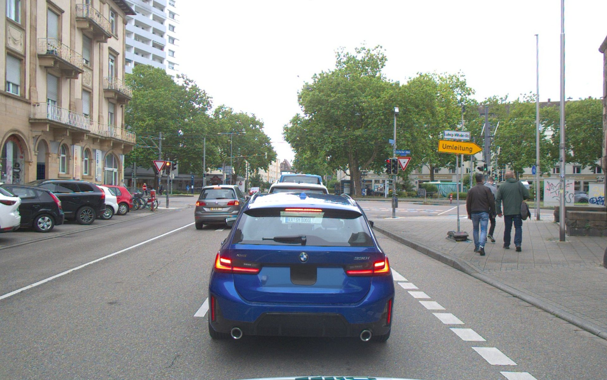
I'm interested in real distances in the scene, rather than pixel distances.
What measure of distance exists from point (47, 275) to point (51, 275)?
0.29 feet

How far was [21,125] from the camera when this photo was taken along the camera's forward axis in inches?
1054

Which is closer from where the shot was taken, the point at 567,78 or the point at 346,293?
the point at 346,293

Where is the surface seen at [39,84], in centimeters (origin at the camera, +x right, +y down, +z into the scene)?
(-1516, -551, 2882)

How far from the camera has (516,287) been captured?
8230 mm

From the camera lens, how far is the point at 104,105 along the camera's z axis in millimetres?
38910

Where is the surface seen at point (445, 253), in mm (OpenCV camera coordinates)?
(3108, 1447, 11586)

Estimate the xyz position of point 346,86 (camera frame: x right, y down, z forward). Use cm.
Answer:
(530, -1312, 7007)

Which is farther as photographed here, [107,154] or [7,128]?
[107,154]

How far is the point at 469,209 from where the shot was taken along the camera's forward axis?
11776mm

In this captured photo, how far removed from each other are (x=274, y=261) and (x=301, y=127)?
6833 cm

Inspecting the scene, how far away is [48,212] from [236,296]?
49.0 feet

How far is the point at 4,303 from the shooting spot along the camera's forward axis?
6826 millimetres

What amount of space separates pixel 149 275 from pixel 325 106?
6168cm

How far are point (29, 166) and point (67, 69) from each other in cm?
670

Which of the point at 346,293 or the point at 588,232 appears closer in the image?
the point at 346,293

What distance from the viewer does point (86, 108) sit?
118 ft

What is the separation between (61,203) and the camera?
57.3 feet

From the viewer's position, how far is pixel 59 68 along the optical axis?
101 feet

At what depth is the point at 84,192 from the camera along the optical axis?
20.3 metres

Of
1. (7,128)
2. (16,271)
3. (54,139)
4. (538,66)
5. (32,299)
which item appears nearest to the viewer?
(32,299)

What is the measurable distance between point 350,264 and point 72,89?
1313 inches

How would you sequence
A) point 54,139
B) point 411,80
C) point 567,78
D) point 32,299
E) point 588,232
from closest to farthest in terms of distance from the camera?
1. point 32,299
2. point 567,78
3. point 588,232
4. point 54,139
5. point 411,80
